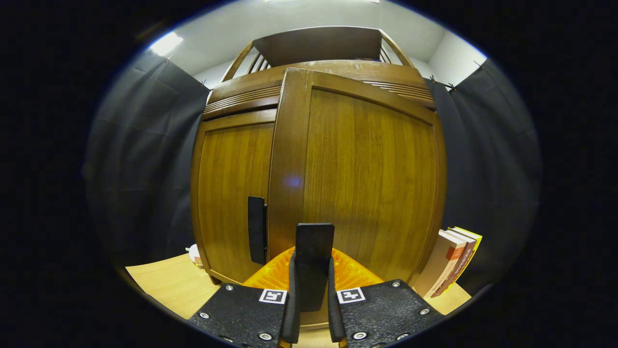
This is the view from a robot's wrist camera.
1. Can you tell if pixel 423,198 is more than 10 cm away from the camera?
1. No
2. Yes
2. Yes
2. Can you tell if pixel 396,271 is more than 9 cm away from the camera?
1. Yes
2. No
1. Yes
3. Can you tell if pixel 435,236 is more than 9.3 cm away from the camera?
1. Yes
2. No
1. Yes
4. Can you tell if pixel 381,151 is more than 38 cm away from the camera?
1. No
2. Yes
1. No
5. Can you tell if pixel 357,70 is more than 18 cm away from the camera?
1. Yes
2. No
1. Yes
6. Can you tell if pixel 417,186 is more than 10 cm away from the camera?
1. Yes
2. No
1. Yes
